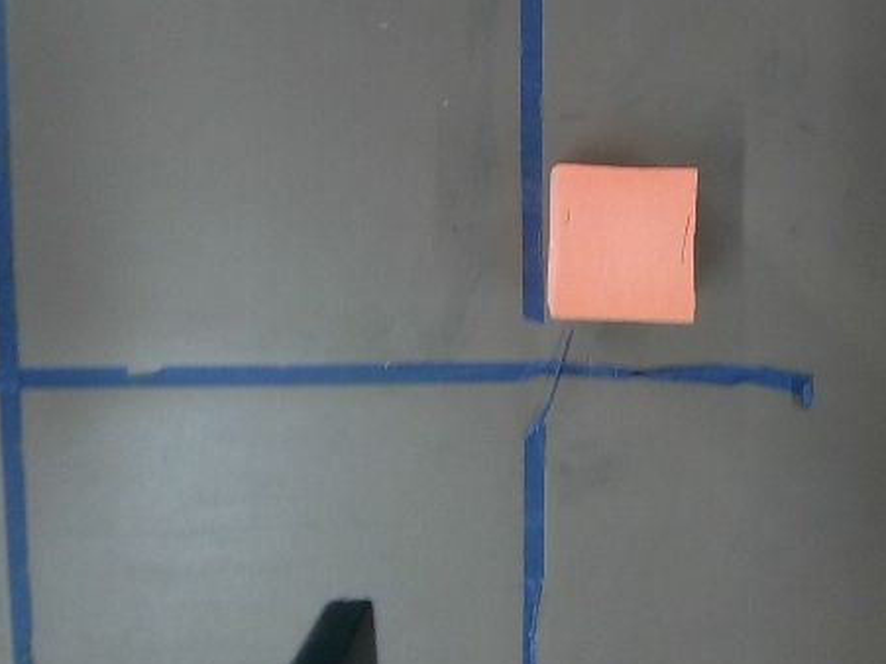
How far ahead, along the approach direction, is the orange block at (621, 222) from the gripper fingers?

Estimated 222 millimetres.

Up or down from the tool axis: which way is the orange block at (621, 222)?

Go up.

